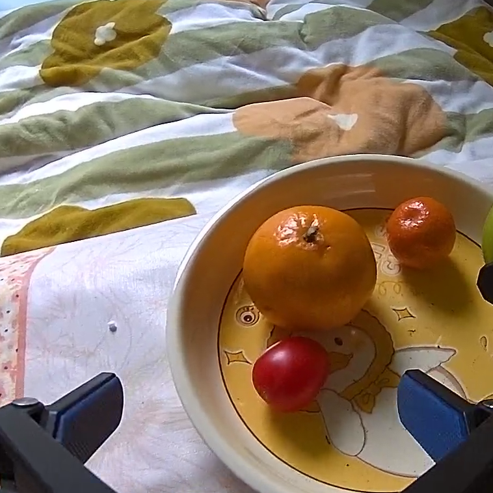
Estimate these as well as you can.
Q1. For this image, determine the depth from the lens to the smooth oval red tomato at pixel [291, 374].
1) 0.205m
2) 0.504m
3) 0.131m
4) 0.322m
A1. 1

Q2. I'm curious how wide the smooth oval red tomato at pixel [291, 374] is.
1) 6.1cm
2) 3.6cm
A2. 2

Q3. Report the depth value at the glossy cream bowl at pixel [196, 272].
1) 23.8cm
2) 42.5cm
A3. 1

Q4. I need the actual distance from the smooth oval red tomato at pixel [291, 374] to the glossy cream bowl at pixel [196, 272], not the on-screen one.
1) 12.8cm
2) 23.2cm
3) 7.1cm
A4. 3

